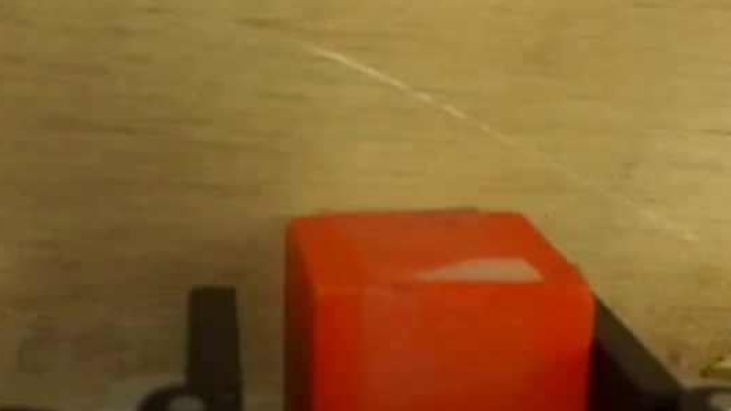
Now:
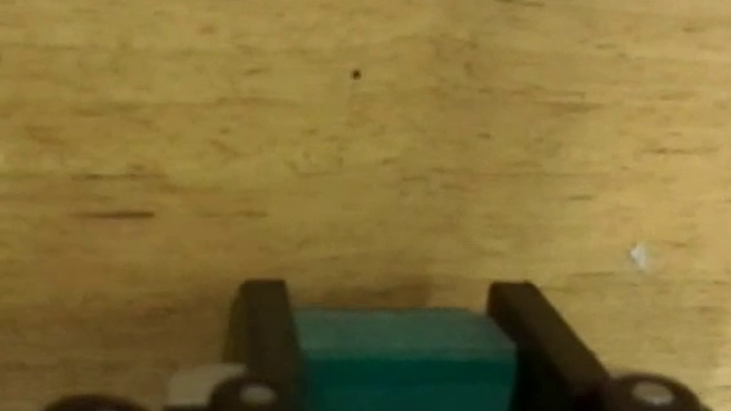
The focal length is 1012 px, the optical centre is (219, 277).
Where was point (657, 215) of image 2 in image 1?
out of view
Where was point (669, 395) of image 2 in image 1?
on the gripper
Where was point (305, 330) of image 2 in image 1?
moved
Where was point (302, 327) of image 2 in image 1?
moved
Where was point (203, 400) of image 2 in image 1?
on the gripper
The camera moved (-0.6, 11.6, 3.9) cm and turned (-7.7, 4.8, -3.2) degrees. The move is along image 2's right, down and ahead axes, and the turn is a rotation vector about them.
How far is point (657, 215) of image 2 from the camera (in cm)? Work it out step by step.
In image 1: out of view, so can't triangulate
Estimated depth ≈ 17.9 cm
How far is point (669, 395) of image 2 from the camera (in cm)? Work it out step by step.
In image 1: it moves with the camera, so can't triangulate
Estimated depth ≈ 12.7 cm
